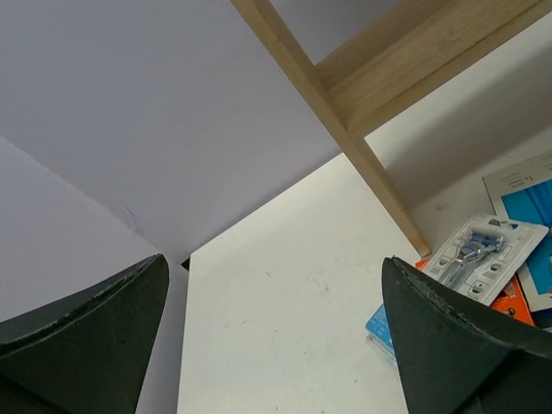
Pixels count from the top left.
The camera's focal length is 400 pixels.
| viewer distance to the point at 263,300 | 63.8 centimeters. |
| depth order the point at 170,104 vs the point at 51,358 - farther | The point at 170,104. |
| the point at 263,26 depth from viewpoint | 32.9 centimeters. |
| closest to lens, the point at 208,177 or the point at 298,367 | The point at 298,367. |
| distance from camera to the point at 261,174 | 78.2 centimeters. |
